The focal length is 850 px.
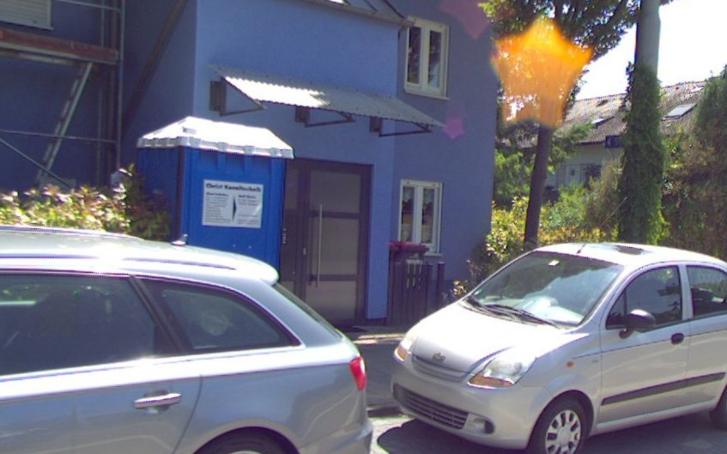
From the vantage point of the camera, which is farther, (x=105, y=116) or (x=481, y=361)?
(x=105, y=116)

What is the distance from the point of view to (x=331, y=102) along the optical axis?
9546 mm

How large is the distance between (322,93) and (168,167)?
250 centimetres

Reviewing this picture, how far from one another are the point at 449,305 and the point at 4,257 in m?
3.84

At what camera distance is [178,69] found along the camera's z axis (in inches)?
400

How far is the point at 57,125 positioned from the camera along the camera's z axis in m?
10.9

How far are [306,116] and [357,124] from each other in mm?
853

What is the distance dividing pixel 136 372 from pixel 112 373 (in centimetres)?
11

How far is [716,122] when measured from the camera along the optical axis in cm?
2204

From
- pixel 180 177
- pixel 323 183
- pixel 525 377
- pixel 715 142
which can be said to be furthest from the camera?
pixel 715 142

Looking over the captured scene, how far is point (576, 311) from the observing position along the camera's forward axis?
6.29 metres

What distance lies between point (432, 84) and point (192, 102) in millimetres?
6274

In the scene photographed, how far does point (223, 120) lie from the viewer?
28.1 feet

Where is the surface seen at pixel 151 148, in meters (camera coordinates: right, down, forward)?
(-2.06, -0.73, 8.56)

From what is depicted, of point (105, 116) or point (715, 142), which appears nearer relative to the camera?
point (105, 116)

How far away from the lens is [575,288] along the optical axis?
25.0 feet

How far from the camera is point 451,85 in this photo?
50.2ft

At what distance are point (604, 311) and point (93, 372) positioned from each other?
12.4ft

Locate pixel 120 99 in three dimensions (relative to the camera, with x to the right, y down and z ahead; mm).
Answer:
(-2965, -1506, 10775)

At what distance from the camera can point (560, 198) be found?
1066 inches

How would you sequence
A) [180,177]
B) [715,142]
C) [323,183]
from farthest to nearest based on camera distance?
[715,142]
[323,183]
[180,177]

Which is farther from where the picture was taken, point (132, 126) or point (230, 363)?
point (132, 126)

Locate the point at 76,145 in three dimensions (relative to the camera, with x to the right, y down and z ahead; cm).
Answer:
(-374, -102, 1155)
